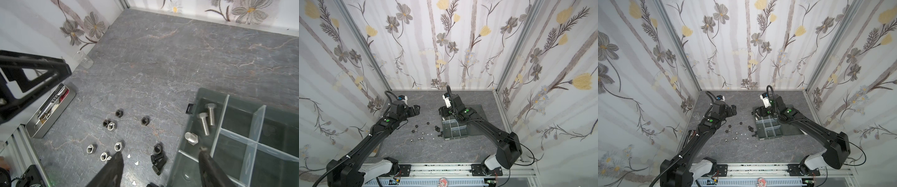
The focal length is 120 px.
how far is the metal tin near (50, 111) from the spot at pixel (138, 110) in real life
36.2 centimetres
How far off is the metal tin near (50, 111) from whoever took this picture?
48.3 centimetres
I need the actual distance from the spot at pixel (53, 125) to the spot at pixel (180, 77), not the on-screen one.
50.5 centimetres
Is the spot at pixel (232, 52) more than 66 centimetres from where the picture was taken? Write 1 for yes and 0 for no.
0
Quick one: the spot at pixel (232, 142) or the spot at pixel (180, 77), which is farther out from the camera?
the spot at pixel (180, 77)
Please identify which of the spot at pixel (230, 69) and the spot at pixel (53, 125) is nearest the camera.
the spot at pixel (230, 69)
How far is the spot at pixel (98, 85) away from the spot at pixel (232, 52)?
47.7 centimetres
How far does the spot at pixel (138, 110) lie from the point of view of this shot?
37.1 centimetres
